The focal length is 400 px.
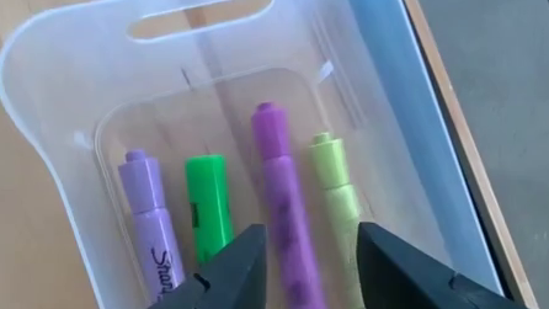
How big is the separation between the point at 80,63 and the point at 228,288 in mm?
169

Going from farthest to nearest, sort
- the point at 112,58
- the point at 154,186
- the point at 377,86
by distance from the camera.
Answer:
the point at 377,86
the point at 112,58
the point at 154,186

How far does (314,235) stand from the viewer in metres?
0.20

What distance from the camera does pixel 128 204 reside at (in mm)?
191

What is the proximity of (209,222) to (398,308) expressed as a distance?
116 millimetres

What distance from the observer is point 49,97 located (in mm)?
191

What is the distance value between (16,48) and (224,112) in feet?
0.34

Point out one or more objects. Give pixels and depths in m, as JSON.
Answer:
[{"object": "purple Sharpie", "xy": [149, 238], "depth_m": 0.175}]

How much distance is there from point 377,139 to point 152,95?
4.85 inches

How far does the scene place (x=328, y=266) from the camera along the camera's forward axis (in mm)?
204

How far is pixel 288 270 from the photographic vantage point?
19.1cm

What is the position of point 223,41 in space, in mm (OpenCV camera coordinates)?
(-27, -60, 215)

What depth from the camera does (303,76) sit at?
221mm

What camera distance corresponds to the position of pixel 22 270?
0.581 feet

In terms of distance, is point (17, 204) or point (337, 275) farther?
point (337, 275)

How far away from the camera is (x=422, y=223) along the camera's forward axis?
0.733 feet

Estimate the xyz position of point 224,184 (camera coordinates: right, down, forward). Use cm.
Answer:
(-2.3, 1.4, 18.6)

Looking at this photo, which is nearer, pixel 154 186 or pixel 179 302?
pixel 179 302
